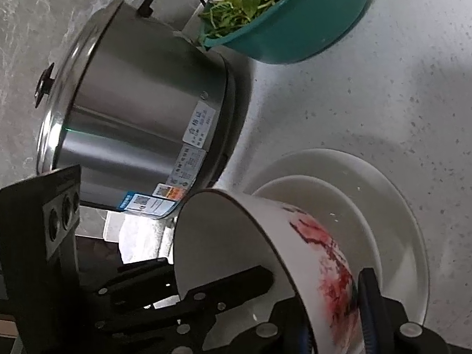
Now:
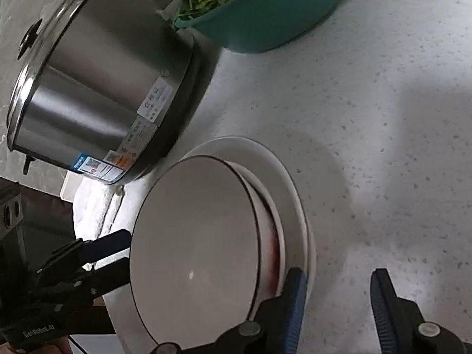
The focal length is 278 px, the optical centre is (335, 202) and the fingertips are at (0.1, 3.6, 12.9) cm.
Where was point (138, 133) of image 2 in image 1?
[187, 161]
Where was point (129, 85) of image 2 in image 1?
[168, 114]
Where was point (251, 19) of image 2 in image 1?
[288, 29]
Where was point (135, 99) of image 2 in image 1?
[178, 128]
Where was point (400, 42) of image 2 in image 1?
[444, 32]
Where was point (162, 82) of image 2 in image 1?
[203, 105]
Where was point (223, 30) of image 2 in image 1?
[256, 43]
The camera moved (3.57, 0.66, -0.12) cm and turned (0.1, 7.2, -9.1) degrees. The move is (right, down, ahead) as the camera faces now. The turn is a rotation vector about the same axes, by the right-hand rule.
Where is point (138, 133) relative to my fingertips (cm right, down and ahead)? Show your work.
In image 1: (187, 161)
Lens distortion: too large to triangulate
Depth: about 23.6 cm
Right of the camera: about -20.9 cm
Down from the camera: about -7.4 cm
Offset = (right, down, depth) - fingertips = (-20.9, -7.4, 23.6) - (0.1, 3.6, 12.9) = (-21.0, -11.0, 10.7) cm
Between the fingers? no
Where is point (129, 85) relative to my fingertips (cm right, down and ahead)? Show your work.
In image 1: (168, 114)
Lens distortion: too large to triangulate
Depth: about 20.3 cm
Right of the camera: about -20.5 cm
Down from the camera: about -11.7 cm
Offset = (right, down, depth) - fingertips = (-20.5, -11.7, 20.3) - (0.1, 3.6, 12.9) = (-20.6, -15.3, 7.4) cm
Between the fingers? no
